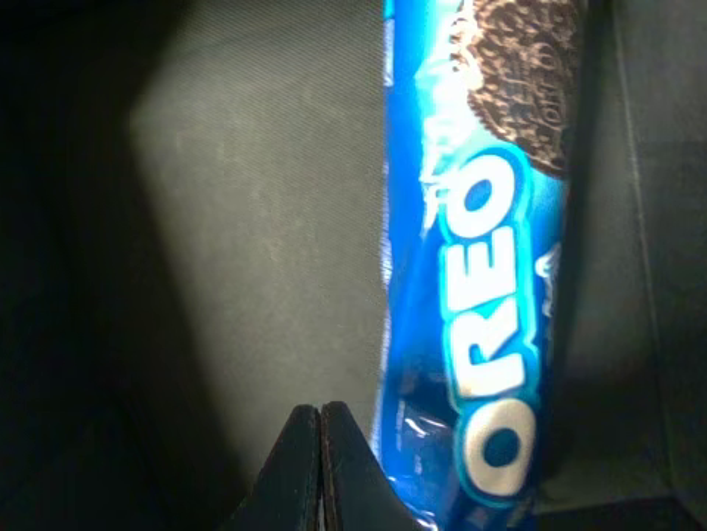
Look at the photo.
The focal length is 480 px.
[request] Which of the spot at (254,170) or the spot at (444,188) is the shorter distance from the camera? Format: JSON
[reply] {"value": "spot at (444,188)"}
[request] Distance between the spot at (254,170) and the spot at (373,201) please
(Unit: cm) Format: JSON
[reply] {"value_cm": 3.8}
[request] What is the depth value of the spot at (46,379)? (Unit: cm) Format: JSON
[reply] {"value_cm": 13.2}
[request] Is the spot at (586,505) nearer to the point the photo was taken from than the spot at (645,210)? Format: JSON
[reply] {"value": false}
[request] What is the depth value of the spot at (373,201)? (Unit: cm) Format: JSON
[reply] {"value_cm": 14.7}
[request] Report the depth value at the spot at (648,463). (Unit: cm) Format: JSON
[reply] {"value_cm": 16.5}
[request] I'm wondering how far the spot at (648,463) is from the spot at (645,210). (Unit: cm) Format: JSON
[reply] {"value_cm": 8.4}
